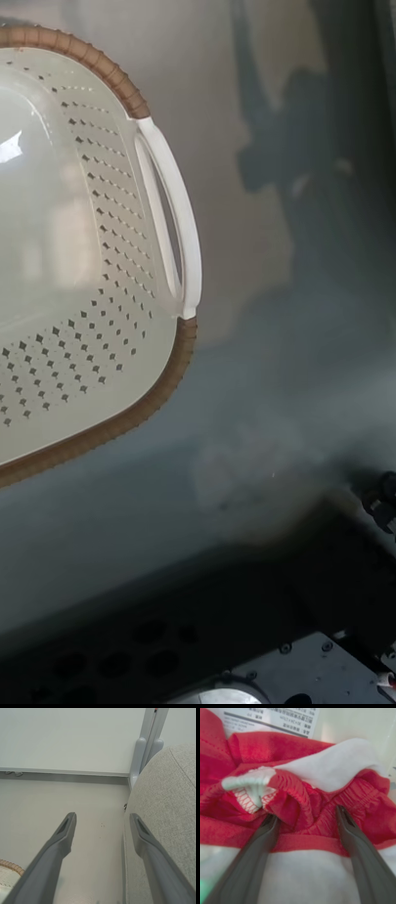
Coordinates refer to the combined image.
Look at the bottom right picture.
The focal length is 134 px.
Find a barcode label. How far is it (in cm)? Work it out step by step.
Pixel: (272, 719)
Edges: (223, 723), (315, 723)
Span in pixels = 315 - 223 = 92 px
Real span ≈ 6.8 cm
Distance = focal length * real span / span in pixels = 134 * 6.8 / 92 = 9.9 cm
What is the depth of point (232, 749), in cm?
8.6
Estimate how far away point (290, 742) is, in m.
0.09
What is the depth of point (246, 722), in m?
0.09
